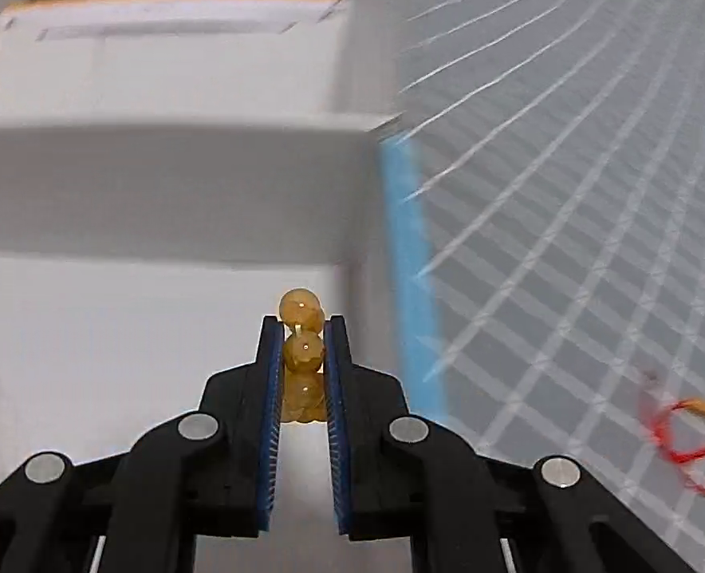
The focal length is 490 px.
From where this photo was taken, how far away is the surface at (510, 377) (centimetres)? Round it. 30
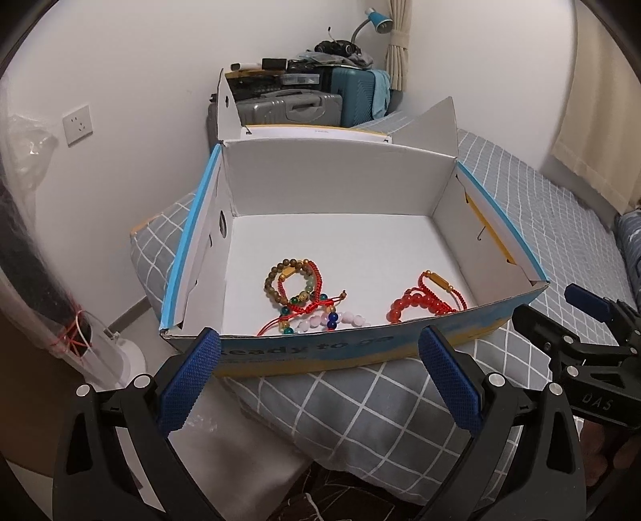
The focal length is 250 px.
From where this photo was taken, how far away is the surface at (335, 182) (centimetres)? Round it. 32
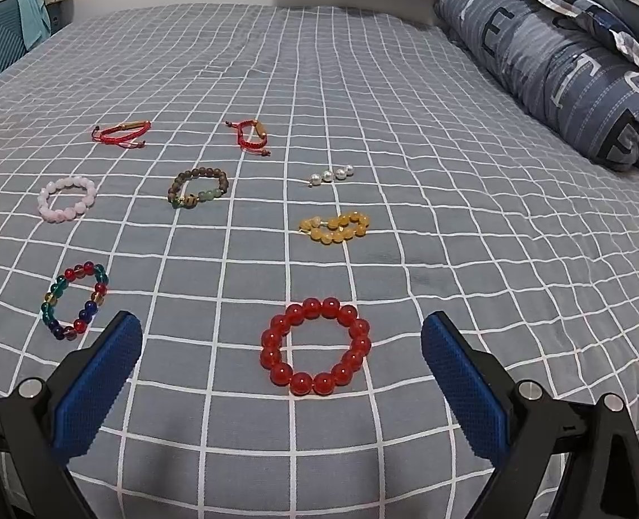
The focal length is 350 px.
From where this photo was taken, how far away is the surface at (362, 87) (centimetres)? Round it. 62
